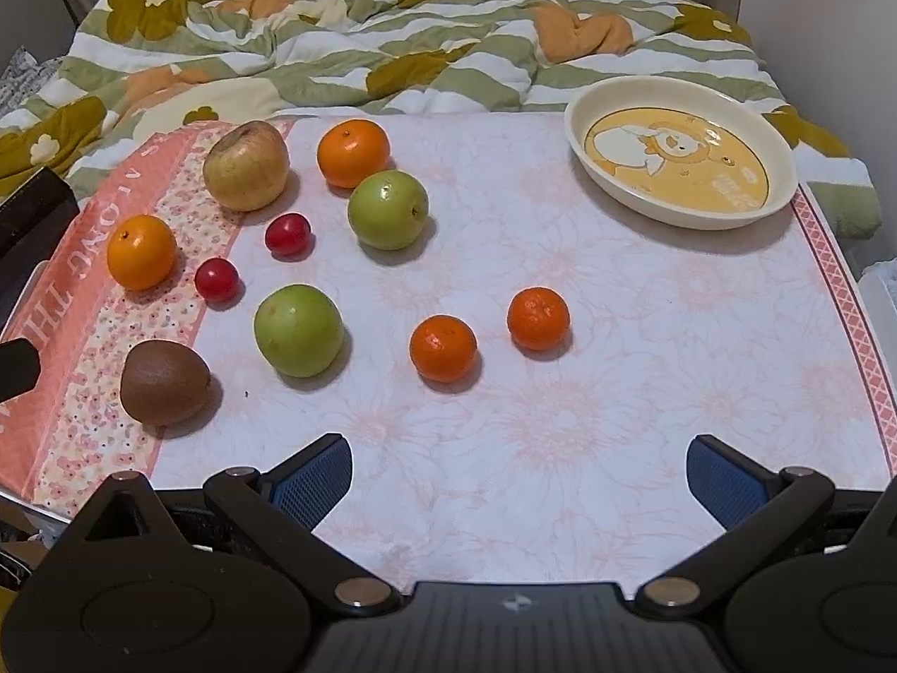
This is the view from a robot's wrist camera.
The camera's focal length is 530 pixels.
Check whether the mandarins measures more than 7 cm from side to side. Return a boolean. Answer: false
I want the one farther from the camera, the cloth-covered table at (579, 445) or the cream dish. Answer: the cream dish
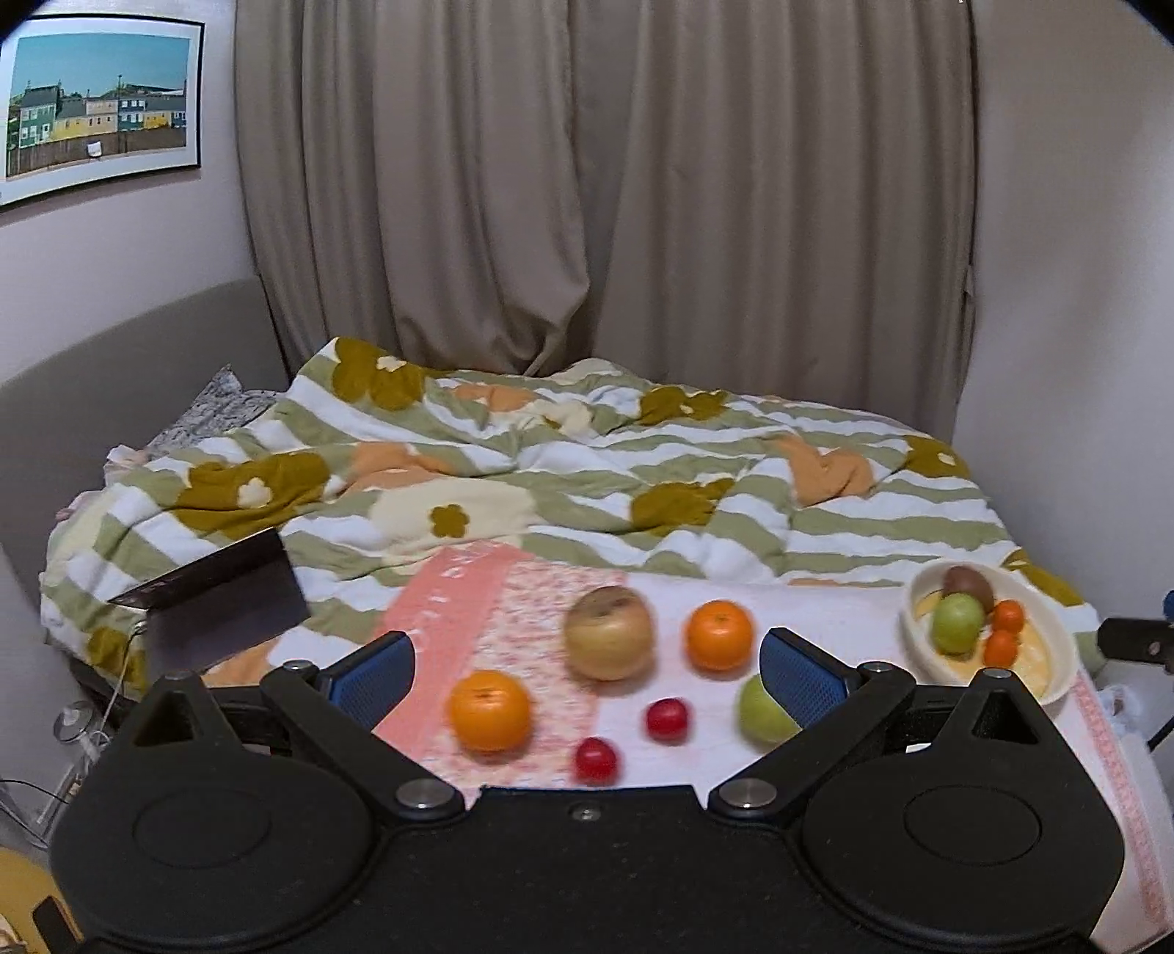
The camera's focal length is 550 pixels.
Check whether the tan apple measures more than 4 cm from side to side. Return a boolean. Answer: true
